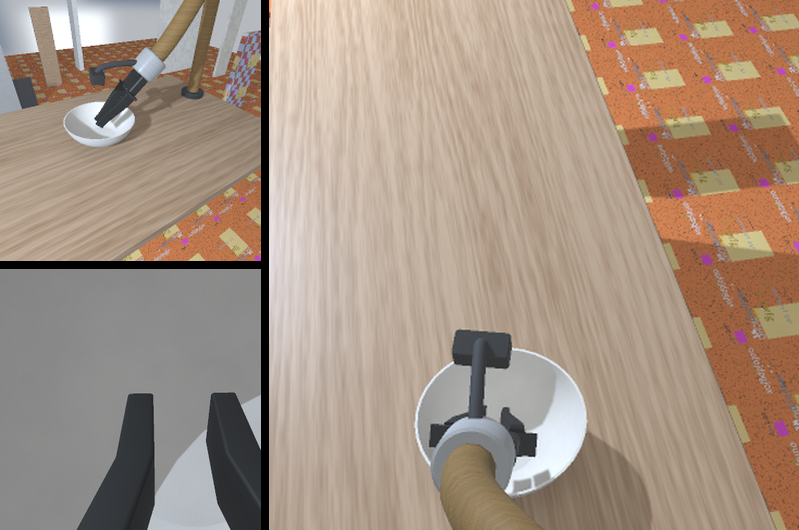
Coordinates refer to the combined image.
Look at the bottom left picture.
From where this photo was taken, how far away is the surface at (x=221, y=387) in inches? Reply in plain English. I'd estimate 6.6 inches.
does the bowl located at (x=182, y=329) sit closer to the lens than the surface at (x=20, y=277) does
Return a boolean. false
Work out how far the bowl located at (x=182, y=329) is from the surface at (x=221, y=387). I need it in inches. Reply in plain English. I'd say 1.3 inches.
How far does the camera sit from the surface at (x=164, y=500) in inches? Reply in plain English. I'd estimate 6.5 inches.
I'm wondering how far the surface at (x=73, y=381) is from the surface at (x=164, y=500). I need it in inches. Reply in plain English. 2.7 inches
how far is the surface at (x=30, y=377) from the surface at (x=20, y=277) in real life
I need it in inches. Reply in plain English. They're about 1.6 inches apart.
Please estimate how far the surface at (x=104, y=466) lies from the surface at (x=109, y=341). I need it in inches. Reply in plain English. roughly 2.3 inches
